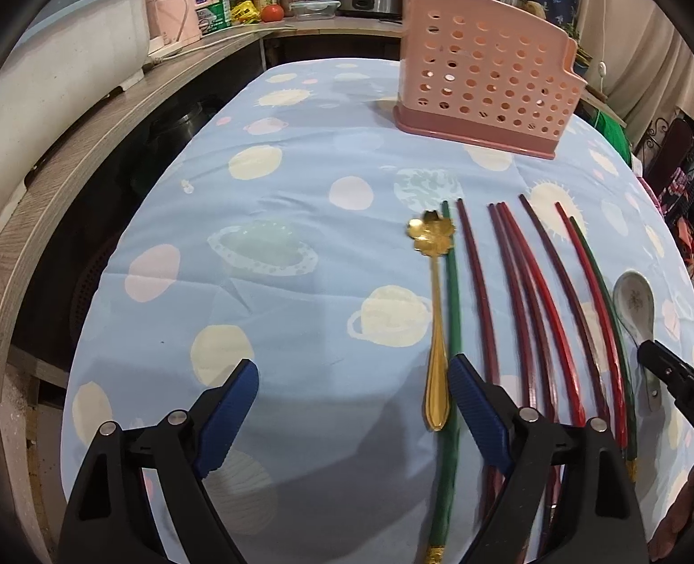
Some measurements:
Which one's further back, the pink perforated utensil holder @ (484,78) or the gold flower spoon @ (435,315)? pink perforated utensil holder
How far does pixel (229,208) lie from the point of view of this shot in cm? Number only. 17.4
Which has the larger distance to the camera, pixel (206,436) or pixel (136,208)? pixel (136,208)
depth check: pixel (151,424) vs pixel (576,247), which is farther pixel (576,247)
Q: distance between the pink perforated utensil holder @ (484,78) and the gold flower spoon @ (435,315) in cm? Number only. 20.2
how far away is pixel (481,414) from the camera in this shot
Measure in cm. Number only. 7.7
